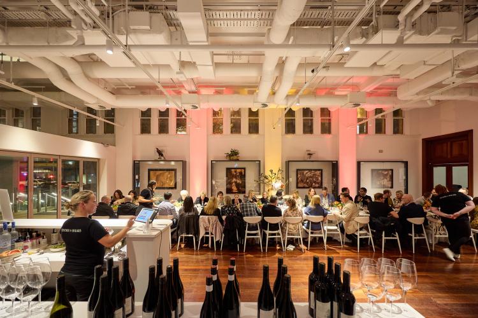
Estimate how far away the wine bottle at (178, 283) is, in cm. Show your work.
Opposite edges: (174, 257), (182, 315)
True span: about 30.9 cm
Span in pixels = sqrt((182 - 174)^2 + (315 - 257)^2) = 59 px
Focal length: about 270 px
Depth = focal length * true span / span in pixels = 270 * 30.9 / 59 = 141.4 cm
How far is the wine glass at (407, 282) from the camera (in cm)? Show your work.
Opposite edges: (396, 259), (405, 302)
True span: about 22.5 cm
Span in pixels = sqrt((405 - 396)^2 + (302 - 259)^2) = 44 px
Depth = focal length * true span / span in pixels = 270 * 22.5 / 44 = 138.1 cm
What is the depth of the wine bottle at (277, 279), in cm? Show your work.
Opposite edges: (281, 256), (274, 297)
True span: about 22.3 cm
Span in pixels = sqrt((281 - 274)^2 + (297 - 256)^2) = 42 px
Depth = focal length * true span / span in pixels = 270 * 22.3 / 42 = 143.4 cm
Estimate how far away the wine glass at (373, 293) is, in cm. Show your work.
Opposite edges: (367, 263), (376, 315)
True span: about 26.7 cm
Span in pixels = sqrt((376 - 367)^2 + (315 - 263)^2) = 53 px
Depth = focal length * true span / span in pixels = 270 * 26.7 / 53 = 136.0 cm
